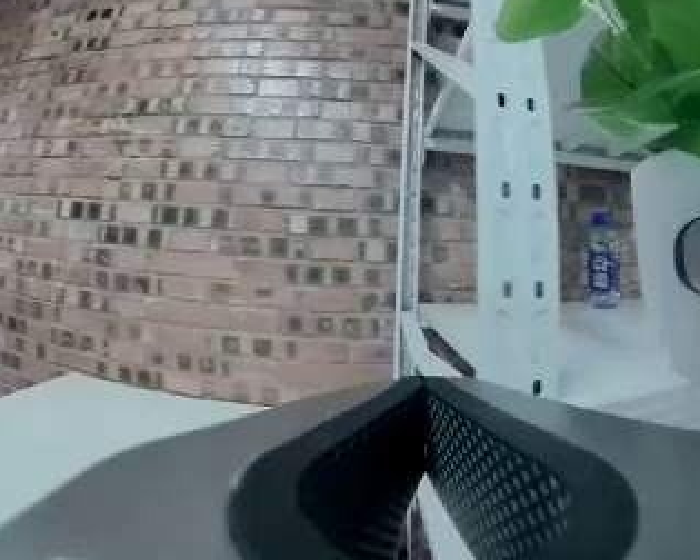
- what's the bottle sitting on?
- The bottle is standing on a white shelf.
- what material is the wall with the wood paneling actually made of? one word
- Brick.
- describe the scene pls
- A dark gripper with textured inner pads fills the bottom of the view, in front of a reddish-brown brick wall. On the right is a white metal shelving unit with a perforated upright, holding a clear bottle with a blue cap and label. A white object with green leaves above it is at the right edge, and a pale flat surface shows at the lower left.
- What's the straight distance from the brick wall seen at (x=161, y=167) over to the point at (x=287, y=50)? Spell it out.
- Eighteen inches
